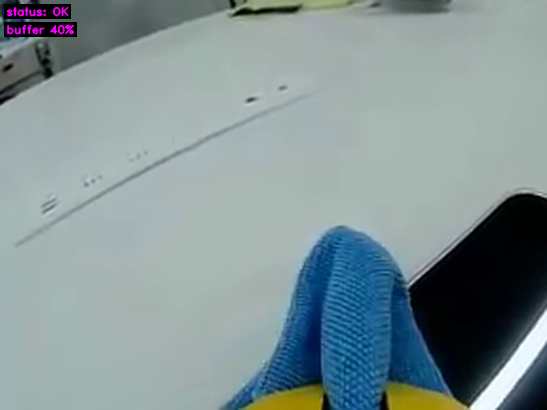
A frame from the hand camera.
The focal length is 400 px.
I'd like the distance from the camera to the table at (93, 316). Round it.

The depth is 19 centimeters.

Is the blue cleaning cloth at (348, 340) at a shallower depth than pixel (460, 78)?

Yes.

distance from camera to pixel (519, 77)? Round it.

Somewhere near 32 centimeters.

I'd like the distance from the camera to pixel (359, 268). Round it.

Around 13 centimeters.

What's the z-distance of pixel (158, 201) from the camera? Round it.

I'd estimate 25 centimeters.

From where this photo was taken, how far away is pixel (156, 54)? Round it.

63 centimeters or so.

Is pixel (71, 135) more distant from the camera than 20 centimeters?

Yes.

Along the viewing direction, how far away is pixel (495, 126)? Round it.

It's roughly 26 centimeters from the lens.

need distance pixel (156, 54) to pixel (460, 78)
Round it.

Straight line: 49 centimeters.

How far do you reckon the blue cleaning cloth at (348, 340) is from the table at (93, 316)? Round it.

They're about 14 centimeters apart.

